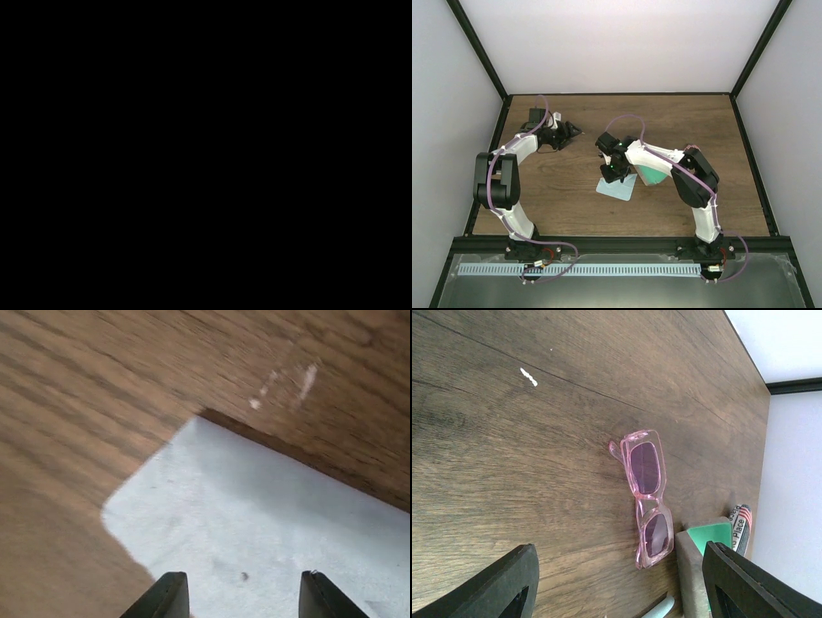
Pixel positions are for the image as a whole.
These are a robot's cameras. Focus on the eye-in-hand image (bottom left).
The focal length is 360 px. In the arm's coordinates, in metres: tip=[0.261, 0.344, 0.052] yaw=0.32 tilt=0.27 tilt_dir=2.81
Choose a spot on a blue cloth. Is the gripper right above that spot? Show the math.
Blue cloth: pixel (312, 529)
Going straight down, the gripper lands at: (264, 532)
Gap right in the picture ≈ 0.017 m
Gap up in the picture ≈ 0.003 m
Picture right, in the arm's axes = (cos(yaw), sin(yaw)) = (cos(0.32), sin(0.32)) = (0.949, 0.315)
Picture up, in the arm's axes = (-sin(yaw), cos(yaw)) = (-0.315, 0.949)
Move = gap right × picture right + gap up × picture up = 0.017 × (0.949, 0.315) + 0.003 × (-0.315, 0.949) = (0.015, 0.008) m
New position = tip + move = (0.261, 0.344) + (0.015, 0.008) = (0.276, 0.352) m
Length of the move = √(0.015² + 0.008²) = 0.017 m
Lined up (within 0.02 m)? 0.017 < 0.02, so yes
